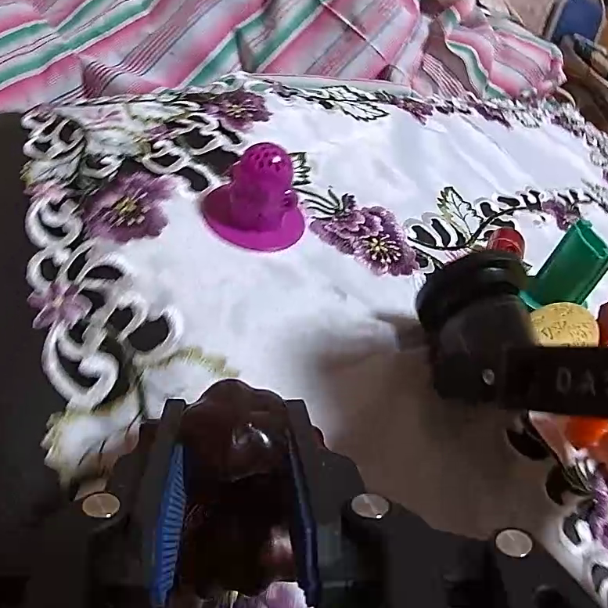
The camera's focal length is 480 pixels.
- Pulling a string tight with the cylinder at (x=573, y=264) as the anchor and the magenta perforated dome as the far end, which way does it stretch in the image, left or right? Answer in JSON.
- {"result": "left"}
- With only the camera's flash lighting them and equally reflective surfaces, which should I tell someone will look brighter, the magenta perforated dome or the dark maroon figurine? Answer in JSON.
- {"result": "the dark maroon figurine"}
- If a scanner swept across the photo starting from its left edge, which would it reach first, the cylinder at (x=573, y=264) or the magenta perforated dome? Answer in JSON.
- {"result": "the magenta perforated dome"}
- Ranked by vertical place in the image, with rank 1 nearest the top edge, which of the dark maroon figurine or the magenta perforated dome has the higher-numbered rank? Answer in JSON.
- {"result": "the dark maroon figurine"}
